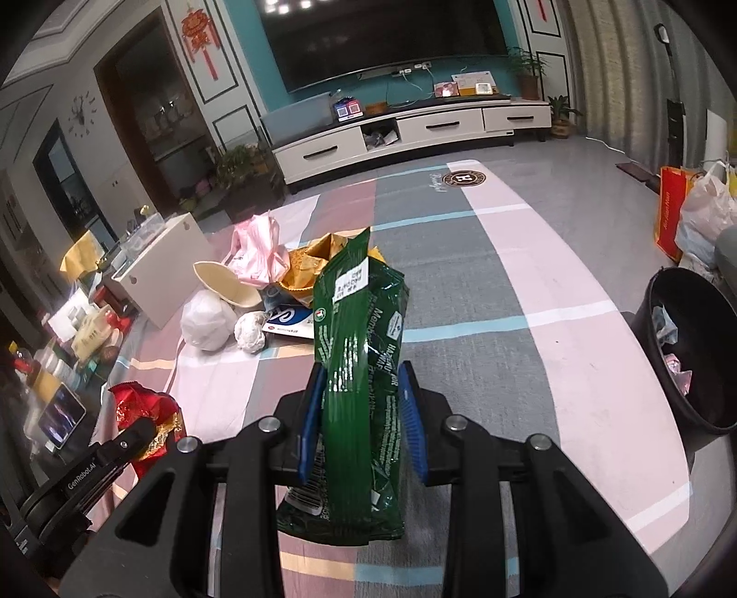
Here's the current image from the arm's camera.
camera range to the spot at x=379, y=285 (inches)	5.1
camera range to the spot at x=576, y=249 (inches)	32.9
camera range to the spot at x=533, y=280 (inches)	10.7
camera range to the spot at x=338, y=329 (inches)	4.5
